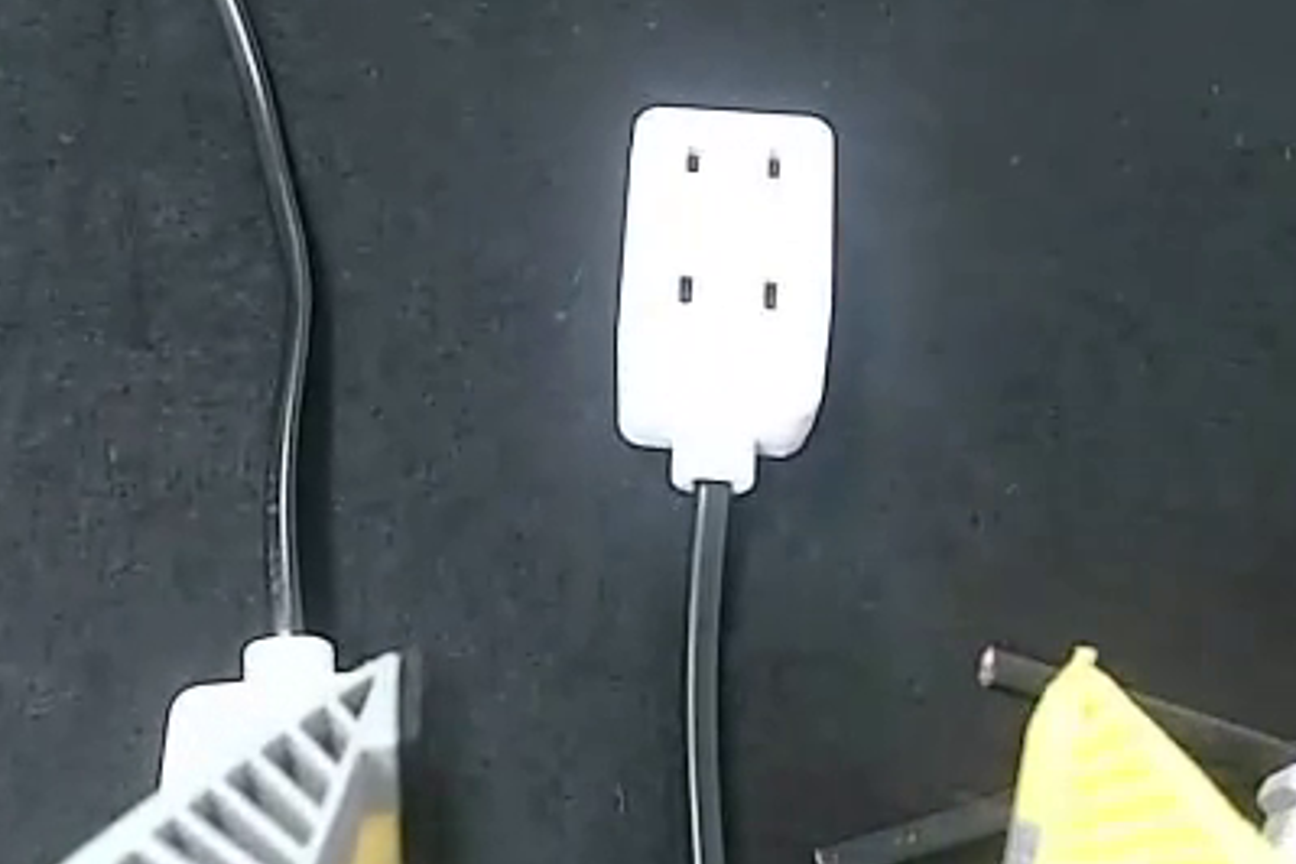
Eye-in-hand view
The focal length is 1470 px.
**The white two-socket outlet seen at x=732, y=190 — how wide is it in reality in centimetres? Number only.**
2.9

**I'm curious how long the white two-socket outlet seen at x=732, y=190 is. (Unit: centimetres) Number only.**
5.3

